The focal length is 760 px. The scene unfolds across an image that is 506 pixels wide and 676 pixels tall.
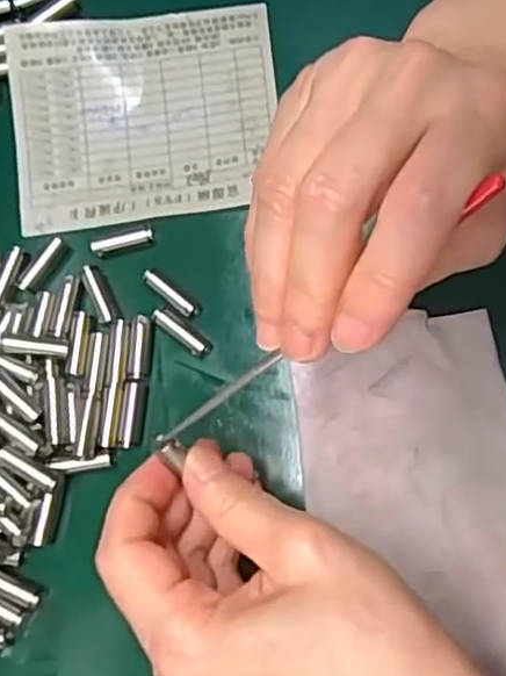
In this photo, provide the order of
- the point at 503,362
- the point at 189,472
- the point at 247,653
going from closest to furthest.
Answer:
the point at 247,653 < the point at 189,472 < the point at 503,362

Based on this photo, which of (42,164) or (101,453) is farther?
(42,164)

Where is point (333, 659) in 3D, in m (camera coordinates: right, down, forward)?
(0.023, 0.088, 0.206)

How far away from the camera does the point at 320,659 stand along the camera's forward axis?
0.206m

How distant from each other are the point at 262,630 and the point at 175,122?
20.8 centimetres

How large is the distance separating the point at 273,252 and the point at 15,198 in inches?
6.76

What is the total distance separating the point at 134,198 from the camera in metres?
0.321

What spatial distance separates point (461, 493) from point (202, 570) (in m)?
0.096

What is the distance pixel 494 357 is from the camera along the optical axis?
0.277m

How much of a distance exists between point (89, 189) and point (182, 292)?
59mm

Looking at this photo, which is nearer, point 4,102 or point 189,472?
point 189,472

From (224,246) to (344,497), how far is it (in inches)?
4.35

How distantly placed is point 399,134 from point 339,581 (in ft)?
0.409

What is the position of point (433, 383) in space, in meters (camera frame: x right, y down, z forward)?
(0.069, 0.018, 0.280)

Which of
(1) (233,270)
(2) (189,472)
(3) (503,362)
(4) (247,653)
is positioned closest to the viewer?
(4) (247,653)

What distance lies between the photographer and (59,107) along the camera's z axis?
1.092ft

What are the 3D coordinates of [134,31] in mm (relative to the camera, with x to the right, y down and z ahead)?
(-48, -128, 332)

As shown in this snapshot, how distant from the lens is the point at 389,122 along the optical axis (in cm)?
17.4

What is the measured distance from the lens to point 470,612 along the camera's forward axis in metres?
0.264

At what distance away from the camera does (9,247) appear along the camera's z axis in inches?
12.75

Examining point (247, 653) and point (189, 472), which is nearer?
point (247, 653)

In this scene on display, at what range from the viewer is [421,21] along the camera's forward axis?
0.243 meters

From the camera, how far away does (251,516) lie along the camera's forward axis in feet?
0.774
